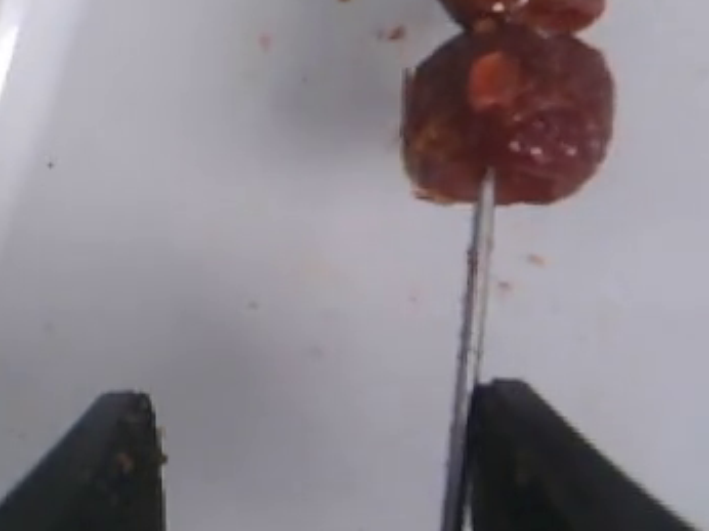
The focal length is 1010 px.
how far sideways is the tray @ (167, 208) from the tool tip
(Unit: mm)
Something like 25 millimetres left.
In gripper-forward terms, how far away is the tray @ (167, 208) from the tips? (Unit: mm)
About 74 millimetres.
